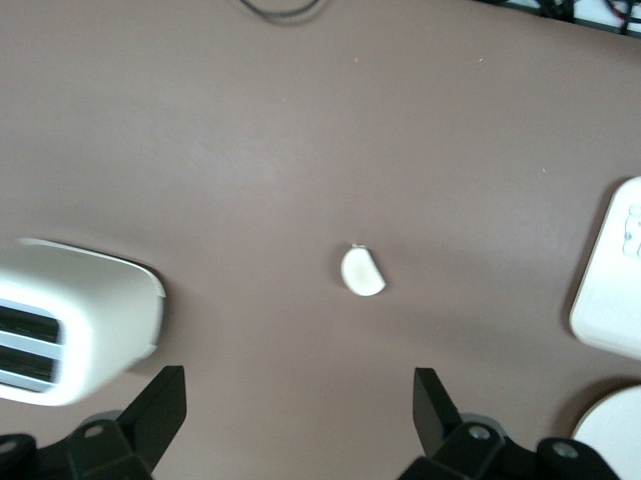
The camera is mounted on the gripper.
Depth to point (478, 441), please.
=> About 10 centimeters.
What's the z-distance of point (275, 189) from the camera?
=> 51 centimeters or so.
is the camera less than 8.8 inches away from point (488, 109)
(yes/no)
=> No
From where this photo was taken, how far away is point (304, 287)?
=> It's about 52 centimeters away.
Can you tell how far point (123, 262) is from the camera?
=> Around 52 centimeters.
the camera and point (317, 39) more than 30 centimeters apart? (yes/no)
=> Yes
